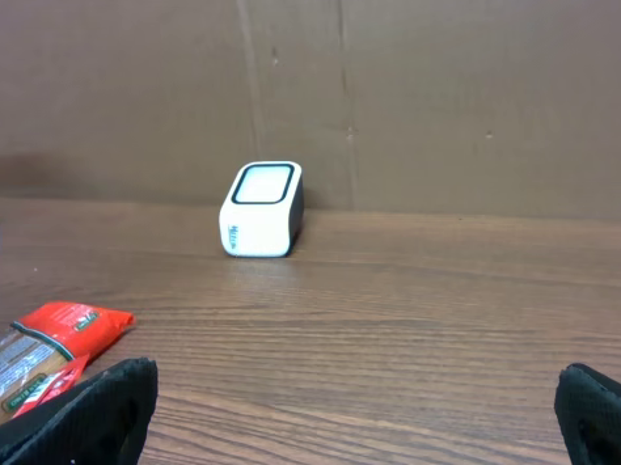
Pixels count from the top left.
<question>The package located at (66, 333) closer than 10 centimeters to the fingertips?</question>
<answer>No.</answer>
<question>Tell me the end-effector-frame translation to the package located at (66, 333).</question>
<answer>Left 25.2 centimeters / down 16.4 centimeters / forward 22.0 centimeters.</answer>
